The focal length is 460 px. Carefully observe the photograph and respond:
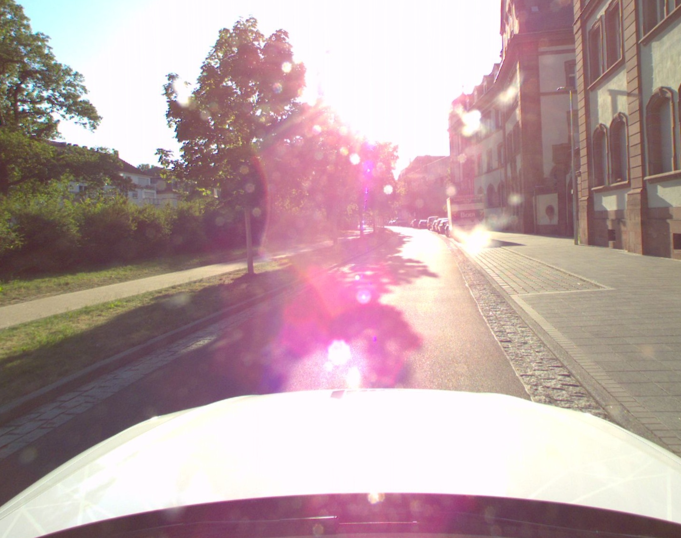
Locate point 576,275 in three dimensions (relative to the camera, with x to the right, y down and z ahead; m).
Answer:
(5.55, 0.14, 10.61)

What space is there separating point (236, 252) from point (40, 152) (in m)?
30.1

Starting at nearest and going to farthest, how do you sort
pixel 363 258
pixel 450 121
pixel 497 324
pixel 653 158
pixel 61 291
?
1. pixel 497 324
2. pixel 61 291
3. pixel 653 158
4. pixel 363 258
5. pixel 450 121

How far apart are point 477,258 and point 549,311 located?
10430 mm

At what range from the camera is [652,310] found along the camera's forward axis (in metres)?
6.52

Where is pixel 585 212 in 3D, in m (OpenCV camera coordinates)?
(10.92, -2.47, 19.80)

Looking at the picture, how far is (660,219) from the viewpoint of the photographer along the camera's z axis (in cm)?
1340

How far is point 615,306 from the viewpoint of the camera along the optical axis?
7014 mm

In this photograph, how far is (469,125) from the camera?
57.5 m

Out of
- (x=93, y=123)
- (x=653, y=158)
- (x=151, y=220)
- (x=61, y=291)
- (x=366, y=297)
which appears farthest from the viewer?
(x=93, y=123)

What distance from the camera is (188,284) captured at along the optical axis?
11.6 metres

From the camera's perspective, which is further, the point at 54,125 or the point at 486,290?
the point at 54,125

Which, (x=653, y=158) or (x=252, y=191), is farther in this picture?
(x=653, y=158)

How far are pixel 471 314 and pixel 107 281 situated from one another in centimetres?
1024

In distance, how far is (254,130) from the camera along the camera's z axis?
11225 millimetres

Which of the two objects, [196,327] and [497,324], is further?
[196,327]

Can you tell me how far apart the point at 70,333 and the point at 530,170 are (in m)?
34.4

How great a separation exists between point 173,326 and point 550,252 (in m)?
14.3

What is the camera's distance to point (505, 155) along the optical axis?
44425 millimetres

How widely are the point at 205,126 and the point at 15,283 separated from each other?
5.92 meters

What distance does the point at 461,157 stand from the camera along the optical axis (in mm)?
64444

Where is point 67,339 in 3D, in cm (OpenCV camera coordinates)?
(-360, 89, 643)

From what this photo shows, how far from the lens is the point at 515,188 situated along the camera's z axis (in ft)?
133
